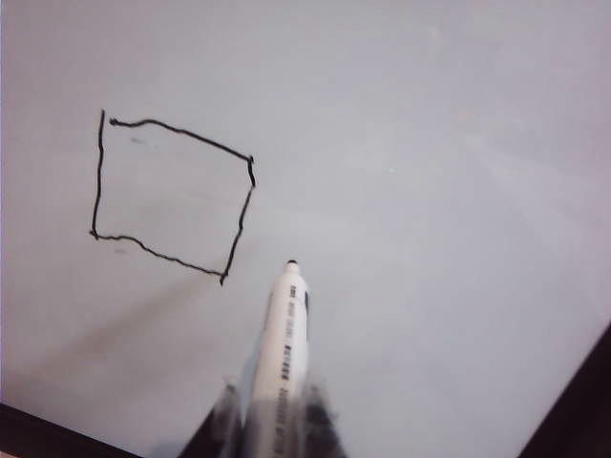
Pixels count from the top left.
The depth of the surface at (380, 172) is 0.245 metres.
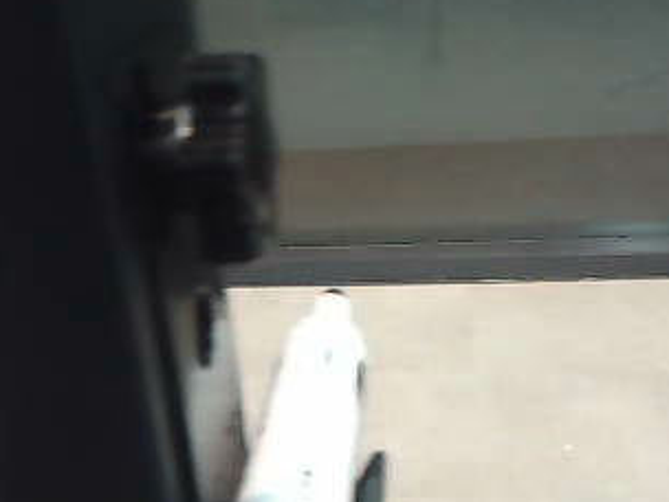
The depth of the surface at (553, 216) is 1.854 metres.
